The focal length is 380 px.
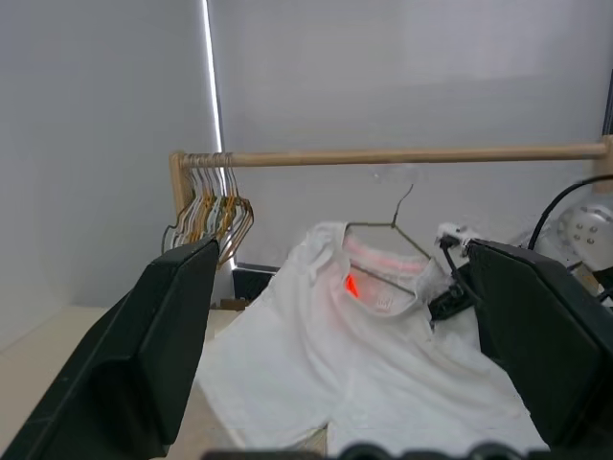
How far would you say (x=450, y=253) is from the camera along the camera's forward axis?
428mm

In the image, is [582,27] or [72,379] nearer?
[72,379]

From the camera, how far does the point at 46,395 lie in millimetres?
58

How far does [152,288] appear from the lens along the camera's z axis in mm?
72

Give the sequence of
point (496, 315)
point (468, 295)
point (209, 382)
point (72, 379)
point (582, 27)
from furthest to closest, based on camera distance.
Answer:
1. point (582, 27)
2. point (209, 382)
3. point (468, 295)
4. point (496, 315)
5. point (72, 379)

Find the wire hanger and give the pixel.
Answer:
[392, 226]

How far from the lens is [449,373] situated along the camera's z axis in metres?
0.461

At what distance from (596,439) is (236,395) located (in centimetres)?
50.0

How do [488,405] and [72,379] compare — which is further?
[488,405]

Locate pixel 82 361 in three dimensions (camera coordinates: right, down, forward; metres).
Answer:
(-0.036, 0.021, 0.061)

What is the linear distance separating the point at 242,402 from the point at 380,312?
21.7 centimetres

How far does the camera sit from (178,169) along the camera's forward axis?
737mm

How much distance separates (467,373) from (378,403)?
0.116 metres

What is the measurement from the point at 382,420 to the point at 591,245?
286 mm

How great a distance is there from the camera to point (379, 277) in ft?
1.726

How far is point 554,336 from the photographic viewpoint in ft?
0.234

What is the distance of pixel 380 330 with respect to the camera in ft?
1.679

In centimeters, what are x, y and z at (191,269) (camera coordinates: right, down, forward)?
(-2.5, 0.9, 8.4)
